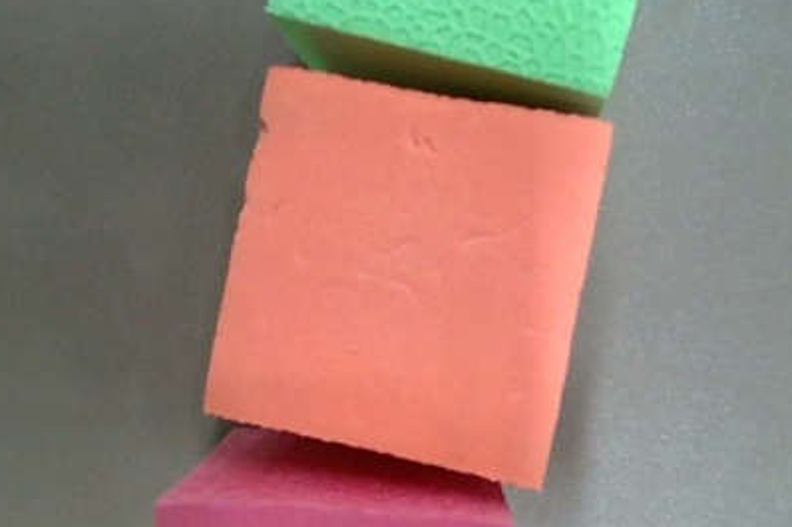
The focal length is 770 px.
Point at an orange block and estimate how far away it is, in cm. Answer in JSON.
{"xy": [414, 237], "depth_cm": 12.7}
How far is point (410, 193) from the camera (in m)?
0.127
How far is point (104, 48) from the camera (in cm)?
19.4
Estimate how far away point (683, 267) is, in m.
0.179
